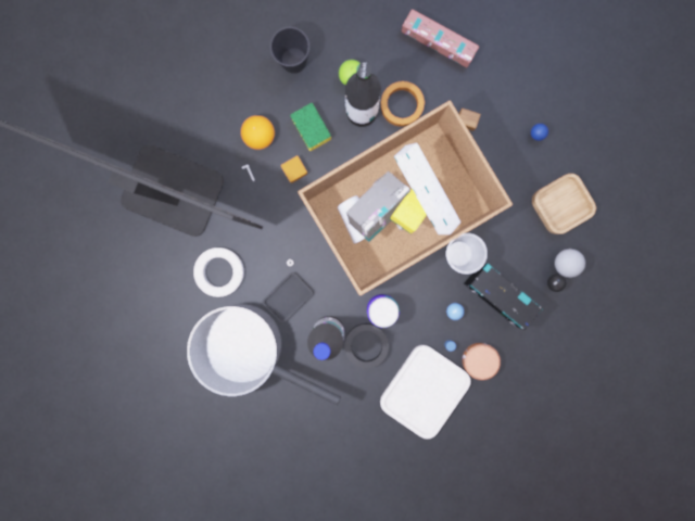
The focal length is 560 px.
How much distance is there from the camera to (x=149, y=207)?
1361 millimetres

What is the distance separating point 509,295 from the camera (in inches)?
50.20

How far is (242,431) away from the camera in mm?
1370

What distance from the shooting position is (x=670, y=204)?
1.35m

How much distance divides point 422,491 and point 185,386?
2.096 ft

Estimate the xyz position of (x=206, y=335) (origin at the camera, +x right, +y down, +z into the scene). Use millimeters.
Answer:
(-346, 186, 1366)

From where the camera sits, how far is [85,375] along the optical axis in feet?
4.51

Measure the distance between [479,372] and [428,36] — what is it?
2.663 ft

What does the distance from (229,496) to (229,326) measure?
42.1 centimetres

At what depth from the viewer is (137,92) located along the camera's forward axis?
53.95 inches

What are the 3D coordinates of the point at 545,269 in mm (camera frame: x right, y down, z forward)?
(484, 23, 1358)

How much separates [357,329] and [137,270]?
562 millimetres

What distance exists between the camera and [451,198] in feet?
4.46

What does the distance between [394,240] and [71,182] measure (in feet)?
2.66

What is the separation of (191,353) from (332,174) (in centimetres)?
52.0

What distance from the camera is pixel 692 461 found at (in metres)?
1.35

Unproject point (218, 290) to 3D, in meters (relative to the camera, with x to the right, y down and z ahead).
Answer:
(-0.311, 0.072, 1.345)

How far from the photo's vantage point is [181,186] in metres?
1.36
